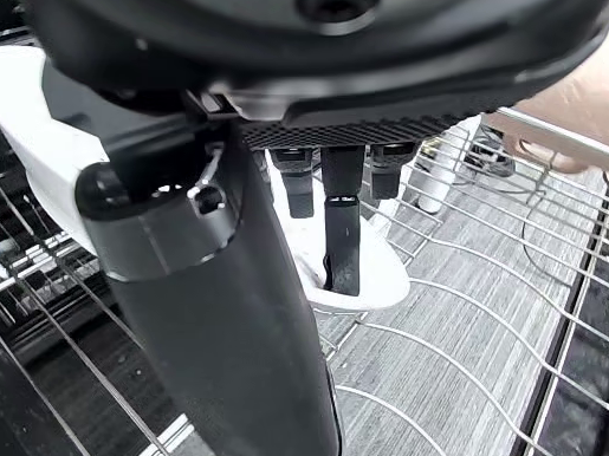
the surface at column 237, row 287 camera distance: 6.5 cm.
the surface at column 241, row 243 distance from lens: 6.4 cm.
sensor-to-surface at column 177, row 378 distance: 7.0 cm.
